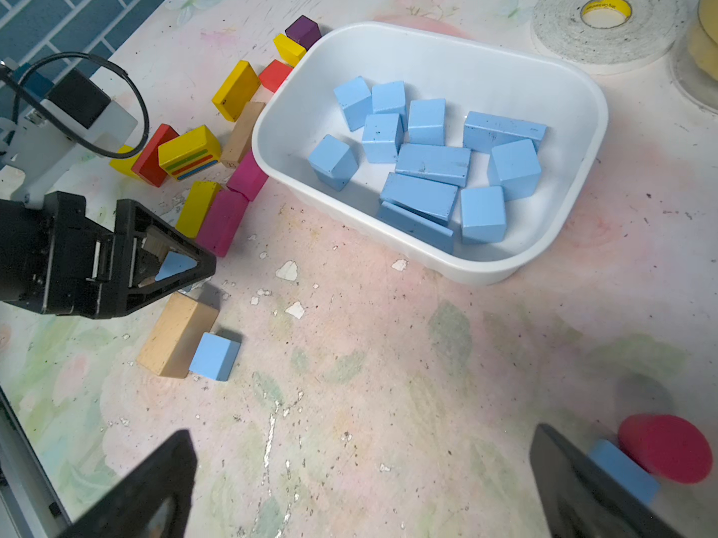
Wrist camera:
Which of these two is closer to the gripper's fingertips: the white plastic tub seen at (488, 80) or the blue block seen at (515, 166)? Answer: blue block
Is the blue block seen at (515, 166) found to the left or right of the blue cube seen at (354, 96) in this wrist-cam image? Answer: right
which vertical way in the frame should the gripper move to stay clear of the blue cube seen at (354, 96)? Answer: down
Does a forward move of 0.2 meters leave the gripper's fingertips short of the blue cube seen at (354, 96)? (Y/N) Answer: Y
